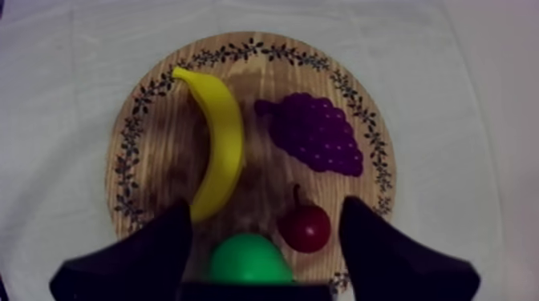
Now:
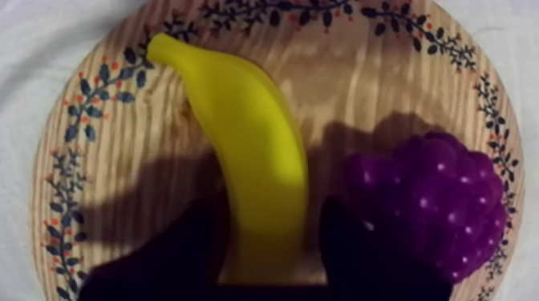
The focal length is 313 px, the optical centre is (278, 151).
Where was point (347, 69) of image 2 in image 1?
[258, 77]
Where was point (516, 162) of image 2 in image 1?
[374, 114]
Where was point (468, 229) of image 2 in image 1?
[321, 127]
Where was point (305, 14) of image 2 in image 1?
[236, 56]
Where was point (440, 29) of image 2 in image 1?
[304, 52]
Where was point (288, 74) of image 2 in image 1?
[231, 82]
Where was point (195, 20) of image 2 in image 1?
[190, 62]
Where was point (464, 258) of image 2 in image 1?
[326, 143]
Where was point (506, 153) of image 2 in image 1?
[363, 109]
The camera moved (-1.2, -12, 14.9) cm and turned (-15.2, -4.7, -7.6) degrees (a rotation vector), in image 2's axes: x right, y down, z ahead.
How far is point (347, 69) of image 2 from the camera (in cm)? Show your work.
Same point in image 1: (258, 77)
Lens distortion: small
Corrected for the turn = (258, 77) rotated by (15.2, 4.7, 7.6) degrees = (300, -19)
Disparity in y = -19 − 69 = -88 px
Pixels from centre = -19 − 151 = -170 px
Depth = (focal length × move down − pixels from centre × move ahead) ÷ disparity = (313 × (-12) − (-170) × 14.9) ÷ (-88) = (-3756 − (-2533)) ÷ (-88) = -1223 ÷ (-88) = 13.9 cm
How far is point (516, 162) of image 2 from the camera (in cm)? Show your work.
Same point in image 1: (374, 114)
Lens distortion: too large to triangulate
Depth ≈ 16.4 cm
